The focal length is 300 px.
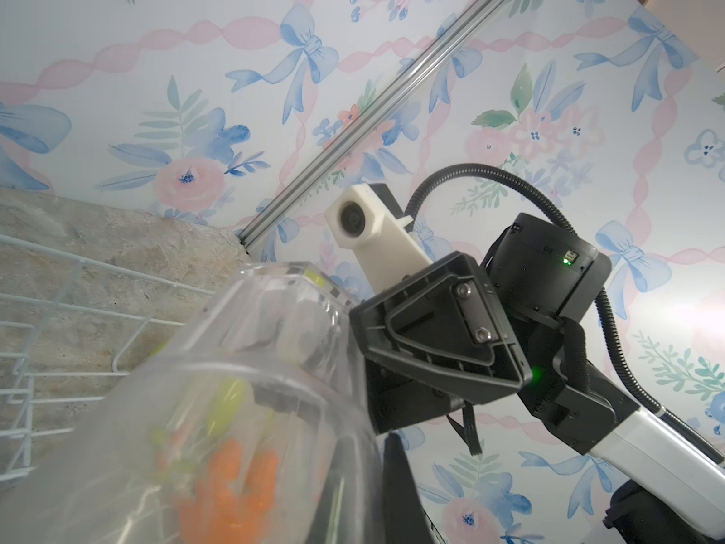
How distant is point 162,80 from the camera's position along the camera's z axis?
40.3 cm

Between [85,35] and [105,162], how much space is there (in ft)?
0.538

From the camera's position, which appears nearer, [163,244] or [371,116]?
[163,244]

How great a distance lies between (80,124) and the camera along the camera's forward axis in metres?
0.380

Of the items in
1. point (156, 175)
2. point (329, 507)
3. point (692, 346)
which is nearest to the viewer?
point (329, 507)

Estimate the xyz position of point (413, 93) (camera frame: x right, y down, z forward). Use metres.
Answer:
(0.118, -0.391, 0.725)

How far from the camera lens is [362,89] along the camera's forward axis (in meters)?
0.665

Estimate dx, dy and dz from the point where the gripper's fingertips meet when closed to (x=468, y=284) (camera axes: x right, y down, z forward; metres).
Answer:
(0.052, -0.047, 0.055)

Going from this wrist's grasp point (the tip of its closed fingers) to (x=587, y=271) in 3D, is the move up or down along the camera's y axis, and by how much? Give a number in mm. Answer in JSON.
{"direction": "up", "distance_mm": 53}

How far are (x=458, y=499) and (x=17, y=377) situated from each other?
785 millimetres

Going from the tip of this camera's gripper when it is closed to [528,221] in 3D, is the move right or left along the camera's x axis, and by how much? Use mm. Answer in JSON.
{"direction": "right", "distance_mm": 115}

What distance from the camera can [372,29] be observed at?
0.558m

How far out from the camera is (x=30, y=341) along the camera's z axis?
291 mm

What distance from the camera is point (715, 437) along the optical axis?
56.2 centimetres

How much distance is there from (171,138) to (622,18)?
86.0cm

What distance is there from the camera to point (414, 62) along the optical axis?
698mm

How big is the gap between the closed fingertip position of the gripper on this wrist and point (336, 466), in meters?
0.017

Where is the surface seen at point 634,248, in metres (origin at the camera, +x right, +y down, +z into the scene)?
(0.529, -0.042, 0.593)

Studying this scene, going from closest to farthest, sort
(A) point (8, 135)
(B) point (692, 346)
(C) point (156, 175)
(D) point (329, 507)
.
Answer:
1. (D) point (329, 507)
2. (A) point (8, 135)
3. (C) point (156, 175)
4. (B) point (692, 346)

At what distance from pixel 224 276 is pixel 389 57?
0.542 m

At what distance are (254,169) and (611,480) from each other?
945 mm

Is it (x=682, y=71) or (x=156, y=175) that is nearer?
(x=156, y=175)

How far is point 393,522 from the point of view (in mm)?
61

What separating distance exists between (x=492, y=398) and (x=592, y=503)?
75.1cm

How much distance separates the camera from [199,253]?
59.0 cm

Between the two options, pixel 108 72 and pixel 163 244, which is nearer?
pixel 108 72

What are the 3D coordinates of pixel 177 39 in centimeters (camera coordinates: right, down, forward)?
(-22.6, -26.6, 37.9)
